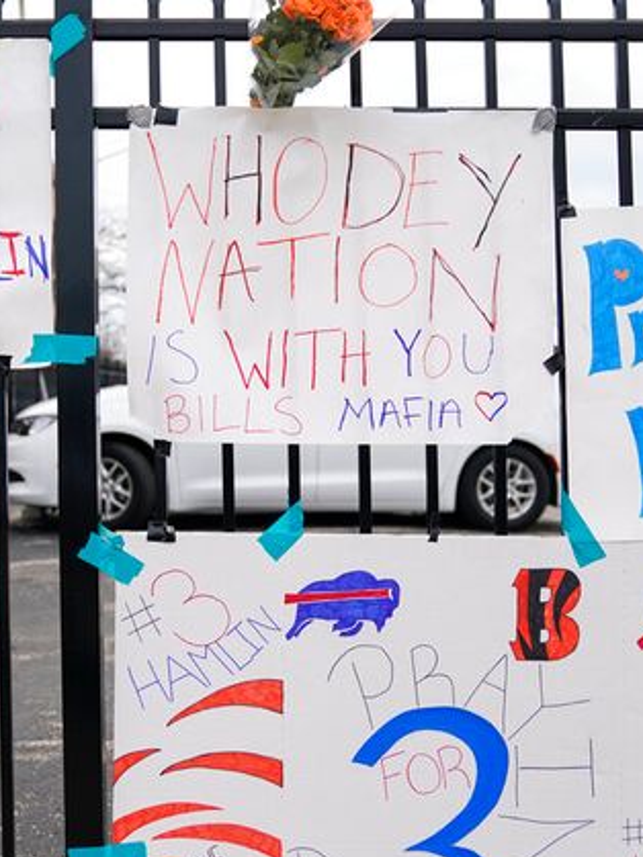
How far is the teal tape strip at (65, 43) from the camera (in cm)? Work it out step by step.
Edges: (87, 26), (50, 64)
Actual size ≈ 10.8 cm
Size in pixels = sqrt((87 - 50)^2 + (64 - 26)^2) = 53 px
Focal length ≈ 1290 px
Distance from the camera = focal length * actual size / size in pixels = 1290 * 10.8 / 53 = 262.9 cm
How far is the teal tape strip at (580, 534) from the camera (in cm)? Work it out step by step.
Edges: (562, 493), (596, 562)
Actual size ≈ 15.8 cm
Size in pixels = sqrt((596 - 562)^2 + (562 - 493)^2) = 77 px
Distance from the camera = focal length * actual size / size in pixels = 1290 * 15.8 / 77 = 264.7 cm
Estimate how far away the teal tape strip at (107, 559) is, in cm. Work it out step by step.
Edges: (87, 538), (139, 573)
Actual size ≈ 12.9 cm
Size in pixels = sqrt((139 - 87)^2 + (573 - 538)^2) = 63 px
Distance from the camera = focal length * actual size / size in pixels = 1290 * 12.9 / 63 = 264.1 cm
